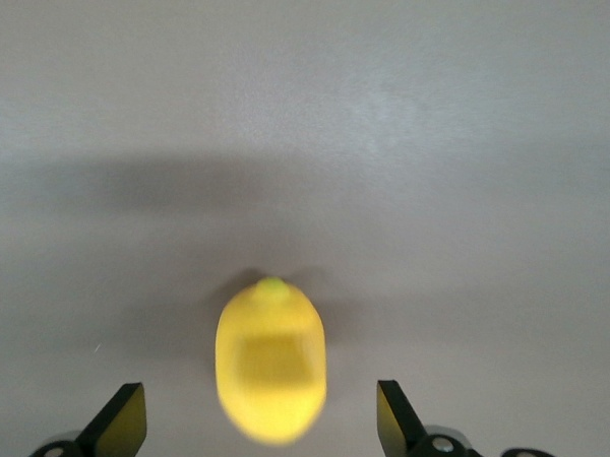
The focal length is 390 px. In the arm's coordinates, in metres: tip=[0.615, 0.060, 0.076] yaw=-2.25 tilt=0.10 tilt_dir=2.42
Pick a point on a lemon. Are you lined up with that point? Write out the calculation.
Lemon: pixel (269, 347)
Where the gripper would land: (264, 354)
Offset right in the picture ≈ 0.002 m
Offset up in the picture ≈ 0.003 m
Picture right, in the arm's axes = (cos(yaw), sin(yaw)) = (cos(-2.25), sin(-2.25)) = (-0.628, -0.778)
Picture up, in the arm's axes = (-sin(yaw), cos(yaw)) = (0.778, -0.628)
Move = offset right × picture right + offset up × picture up = 0.002 × (-0.628, -0.778) + 0.003 × (0.778, -0.628) = (0.001, -0.003) m
Goal = tip + move = (0.615, 0.060) + (0.001, -0.003) = (0.616, 0.057) m
Length of the move = √(0.001² + (-0.003)²) = 0.003 m
Lined up (within 0.02 m)? 0.003 < 0.02, so yes
